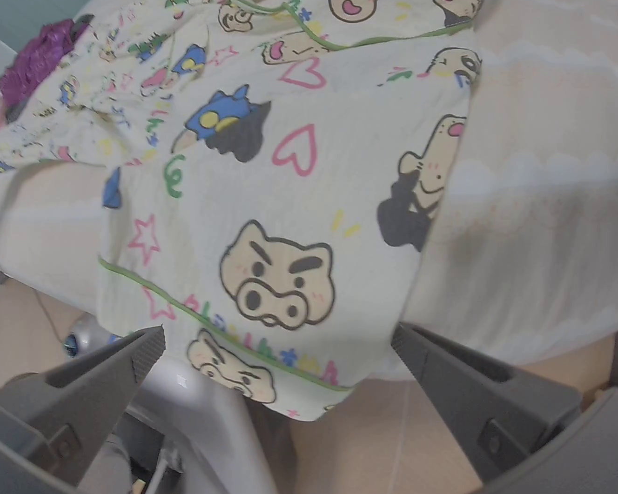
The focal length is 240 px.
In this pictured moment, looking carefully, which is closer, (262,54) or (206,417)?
(262,54)

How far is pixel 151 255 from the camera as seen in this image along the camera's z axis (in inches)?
4.26

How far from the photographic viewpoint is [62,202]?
5.51 inches

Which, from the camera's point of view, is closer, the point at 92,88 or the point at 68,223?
the point at 68,223

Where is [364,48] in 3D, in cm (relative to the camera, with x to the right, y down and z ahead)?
(3.0, -9.3, 9.2)

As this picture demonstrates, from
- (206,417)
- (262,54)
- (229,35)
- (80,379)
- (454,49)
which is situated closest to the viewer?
(80,379)

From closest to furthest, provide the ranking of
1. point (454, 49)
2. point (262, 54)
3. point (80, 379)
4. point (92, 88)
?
point (80, 379), point (454, 49), point (262, 54), point (92, 88)

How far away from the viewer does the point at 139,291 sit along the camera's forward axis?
10.9 centimetres

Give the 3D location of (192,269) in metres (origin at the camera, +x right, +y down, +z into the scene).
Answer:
(-0.052, 0.011, 0.101)

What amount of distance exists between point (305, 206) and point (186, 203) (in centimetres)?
5.8

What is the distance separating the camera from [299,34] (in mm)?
109

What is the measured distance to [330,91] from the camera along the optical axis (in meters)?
0.094

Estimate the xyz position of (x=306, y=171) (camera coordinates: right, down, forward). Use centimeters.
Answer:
(0.0, -3.0, 9.4)

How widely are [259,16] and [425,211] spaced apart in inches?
6.26

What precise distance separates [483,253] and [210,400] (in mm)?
344

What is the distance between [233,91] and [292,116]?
0.039 meters

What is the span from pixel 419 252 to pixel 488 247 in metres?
0.029

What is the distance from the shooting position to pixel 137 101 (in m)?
0.135

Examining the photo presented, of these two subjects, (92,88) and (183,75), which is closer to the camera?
(183,75)

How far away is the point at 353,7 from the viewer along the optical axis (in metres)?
0.096

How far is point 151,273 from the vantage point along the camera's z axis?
107 mm

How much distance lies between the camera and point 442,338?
0.257ft
